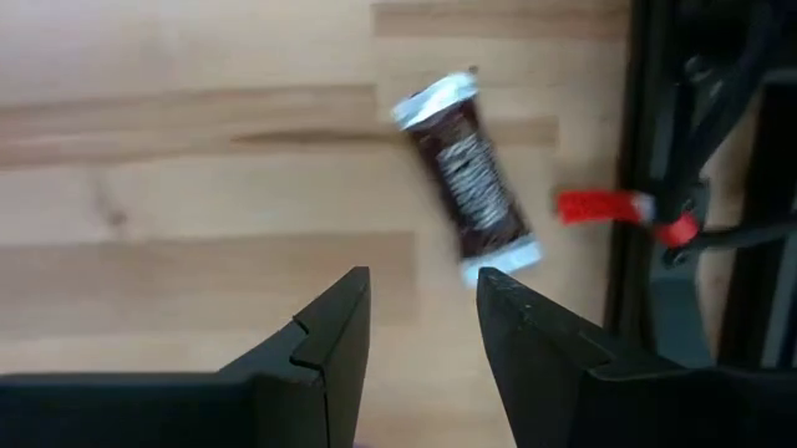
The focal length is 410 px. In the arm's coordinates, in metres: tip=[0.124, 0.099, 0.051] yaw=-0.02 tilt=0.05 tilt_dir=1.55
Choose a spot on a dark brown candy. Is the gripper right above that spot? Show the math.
Dark brown candy: pixel (467, 181)
Spot straight below the gripper: (421, 223)
Error right in the picture ≈ 0.017 m
Error up in the picture ≈ 0.020 m
Picture right, in the arm's axes = (cos(yaw), sin(yaw)) = (cos(-0.02), sin(-0.02)) = (1.000, -0.020)
Picture up, in the arm's axes = (-sin(yaw), cos(yaw)) = (0.020, 1.000)
Move = error right × picture right + error up × picture up = 0.017 × (1.000, -0.020) + 0.020 × (0.020, 1.000) = (0.017, 0.020) m
Target = tip + move = (0.124, 0.099) + (0.017, 0.020) = (0.141, 0.119) m
Distance to move = √(0.017² + 0.020²) = 0.026 m
Lined up (within 0.02 m)? 0.026 ≥ 0.02, so no
